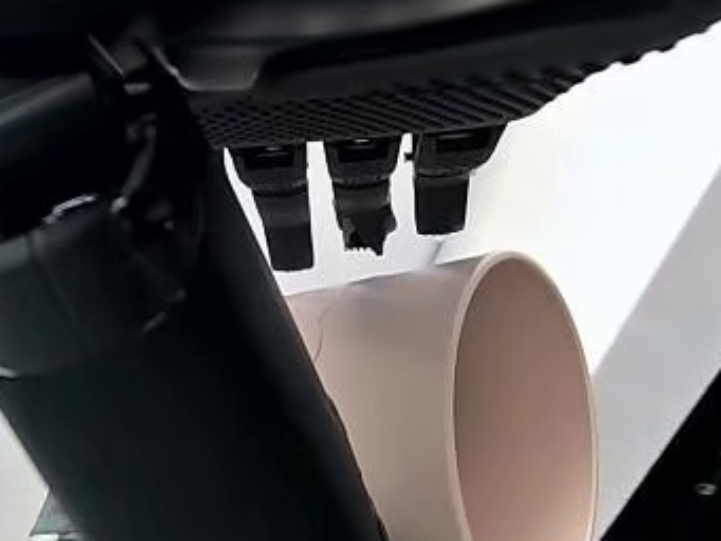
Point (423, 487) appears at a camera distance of 0.140 meters.
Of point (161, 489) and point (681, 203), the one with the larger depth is point (681, 203).
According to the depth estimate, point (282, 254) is 0.164 meters from the camera.
